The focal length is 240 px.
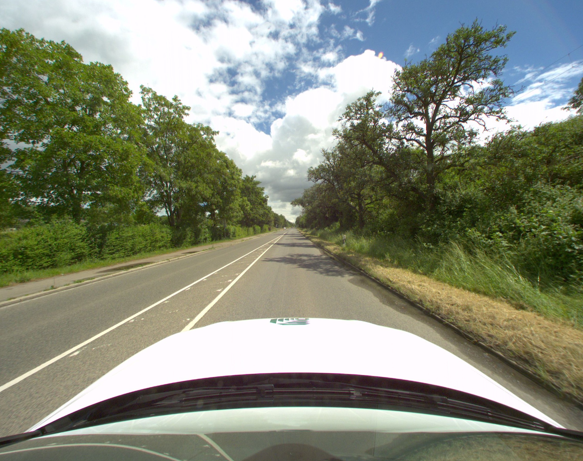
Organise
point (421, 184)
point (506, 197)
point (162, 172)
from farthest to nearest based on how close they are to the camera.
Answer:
point (162, 172)
point (421, 184)
point (506, 197)

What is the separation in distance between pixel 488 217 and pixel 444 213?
275 centimetres

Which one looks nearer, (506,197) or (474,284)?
(474,284)

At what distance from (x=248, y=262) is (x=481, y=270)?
8217 mm

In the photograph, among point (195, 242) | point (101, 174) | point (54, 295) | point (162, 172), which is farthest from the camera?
point (195, 242)

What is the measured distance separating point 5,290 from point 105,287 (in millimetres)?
2901

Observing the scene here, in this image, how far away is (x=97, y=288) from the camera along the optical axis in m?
6.89

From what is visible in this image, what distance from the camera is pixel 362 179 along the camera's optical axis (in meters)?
18.1

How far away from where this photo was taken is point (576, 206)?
19.0 ft

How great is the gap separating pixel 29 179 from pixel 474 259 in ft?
63.2

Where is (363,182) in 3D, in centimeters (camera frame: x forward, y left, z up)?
(1768, -523, 348)

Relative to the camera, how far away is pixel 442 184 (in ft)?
40.2

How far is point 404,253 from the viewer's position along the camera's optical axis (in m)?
9.97

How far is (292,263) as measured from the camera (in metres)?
10.3

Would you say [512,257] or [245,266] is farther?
[245,266]

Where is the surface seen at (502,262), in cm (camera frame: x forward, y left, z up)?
(621, -533, -80)

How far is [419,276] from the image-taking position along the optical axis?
22.8 feet

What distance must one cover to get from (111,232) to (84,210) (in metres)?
1.71

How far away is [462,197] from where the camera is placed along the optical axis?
10.5m

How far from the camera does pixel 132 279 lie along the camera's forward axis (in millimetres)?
8162

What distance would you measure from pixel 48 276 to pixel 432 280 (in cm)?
1300

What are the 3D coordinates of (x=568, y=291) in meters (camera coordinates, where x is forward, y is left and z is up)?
(4.94, -5.53, -1.19)

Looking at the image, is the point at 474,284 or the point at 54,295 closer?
the point at 474,284
